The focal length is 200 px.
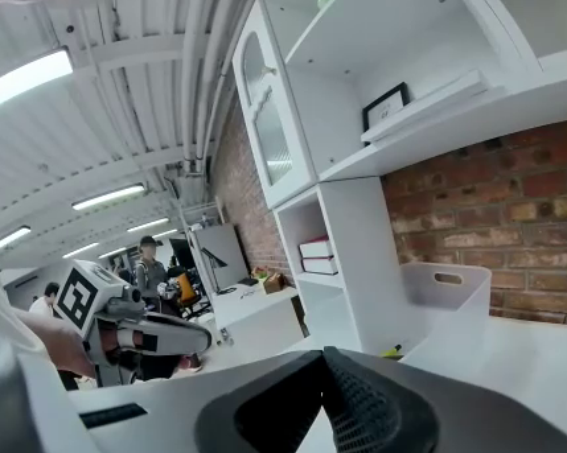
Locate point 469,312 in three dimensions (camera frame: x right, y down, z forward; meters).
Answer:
(0.304, 0.137, 0.223)

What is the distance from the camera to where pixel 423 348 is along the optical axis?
18.7cm

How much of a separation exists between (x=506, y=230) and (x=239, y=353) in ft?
4.782

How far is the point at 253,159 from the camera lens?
1.654m

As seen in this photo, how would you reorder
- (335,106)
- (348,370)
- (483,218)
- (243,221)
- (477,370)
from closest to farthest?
1. (348,370)
2. (477,370)
3. (483,218)
4. (335,106)
5. (243,221)

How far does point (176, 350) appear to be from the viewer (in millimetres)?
193

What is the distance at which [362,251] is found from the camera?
18.78 inches

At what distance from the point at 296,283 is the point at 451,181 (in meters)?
0.590

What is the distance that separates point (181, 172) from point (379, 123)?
12.855ft

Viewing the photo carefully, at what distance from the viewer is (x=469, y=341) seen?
236mm

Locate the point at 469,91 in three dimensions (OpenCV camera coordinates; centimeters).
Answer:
(18.7, -15.5, 13.9)

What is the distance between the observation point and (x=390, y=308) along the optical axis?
1.602 ft

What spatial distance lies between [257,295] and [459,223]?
1488 mm

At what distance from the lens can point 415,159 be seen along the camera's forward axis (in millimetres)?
394

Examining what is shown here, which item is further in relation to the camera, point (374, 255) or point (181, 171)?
point (181, 171)

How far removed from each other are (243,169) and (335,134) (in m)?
1.546

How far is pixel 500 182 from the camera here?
0.986 feet

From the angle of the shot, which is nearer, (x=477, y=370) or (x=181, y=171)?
(x=477, y=370)

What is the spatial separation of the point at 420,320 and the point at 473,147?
0.506 meters

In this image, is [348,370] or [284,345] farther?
[284,345]

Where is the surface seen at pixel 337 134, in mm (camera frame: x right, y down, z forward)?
(134, -245, 493)

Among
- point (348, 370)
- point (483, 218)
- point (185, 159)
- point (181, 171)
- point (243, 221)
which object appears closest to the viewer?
point (348, 370)

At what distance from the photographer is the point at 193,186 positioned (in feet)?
12.953
